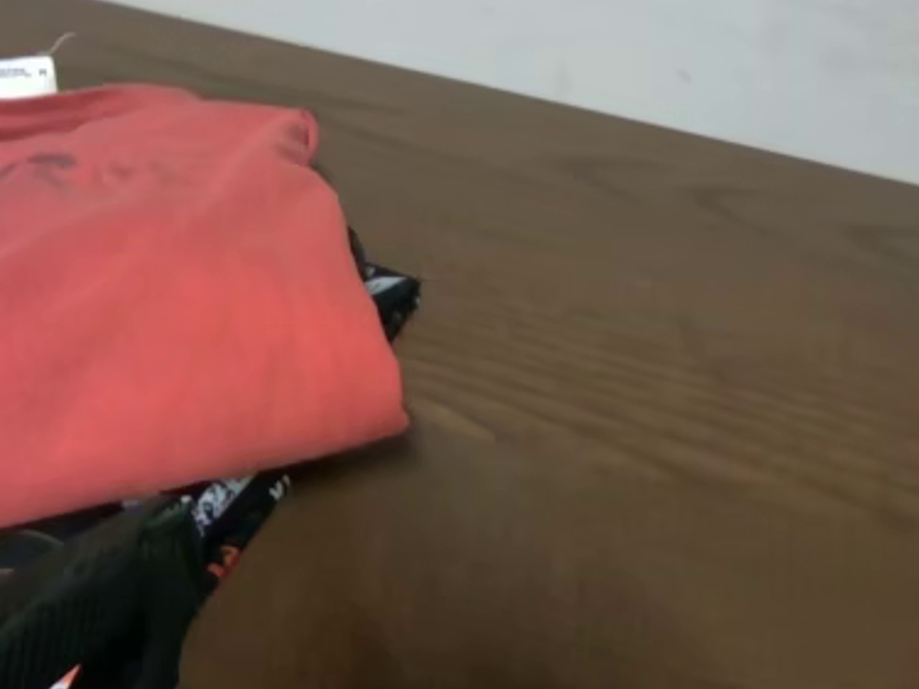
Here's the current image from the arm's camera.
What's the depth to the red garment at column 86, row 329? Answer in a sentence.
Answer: I'd estimate 23.0 cm.
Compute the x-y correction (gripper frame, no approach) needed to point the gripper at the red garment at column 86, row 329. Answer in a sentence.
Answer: Move 14.3 cm to the left and 4.9 cm down.
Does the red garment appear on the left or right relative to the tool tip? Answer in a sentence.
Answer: Pretty sure it's left.
